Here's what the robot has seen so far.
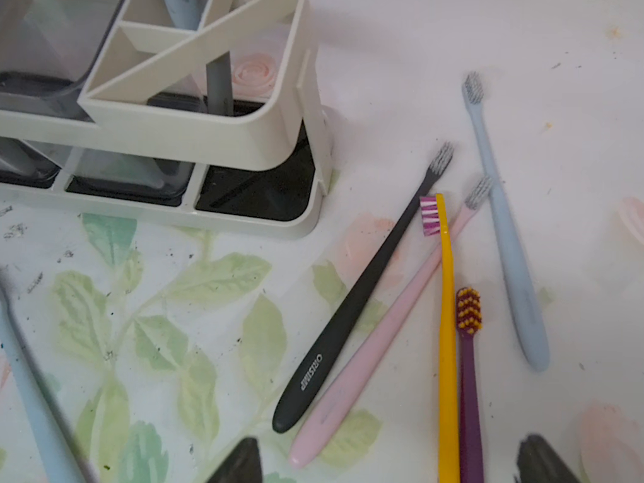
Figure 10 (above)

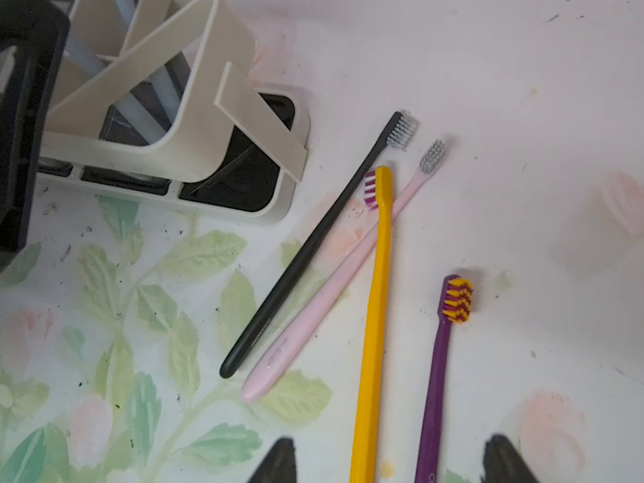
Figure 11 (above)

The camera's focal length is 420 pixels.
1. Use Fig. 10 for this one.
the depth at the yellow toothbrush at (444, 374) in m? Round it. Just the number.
0.22
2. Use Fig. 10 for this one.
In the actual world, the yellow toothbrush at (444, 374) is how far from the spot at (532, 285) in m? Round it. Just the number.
0.07
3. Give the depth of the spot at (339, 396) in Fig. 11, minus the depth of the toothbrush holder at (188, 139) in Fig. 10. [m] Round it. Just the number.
0.08
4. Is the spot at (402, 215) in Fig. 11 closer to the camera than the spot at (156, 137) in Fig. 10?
no
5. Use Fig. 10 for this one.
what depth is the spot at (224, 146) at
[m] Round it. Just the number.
0.18
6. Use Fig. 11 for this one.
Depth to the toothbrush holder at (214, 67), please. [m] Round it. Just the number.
0.19
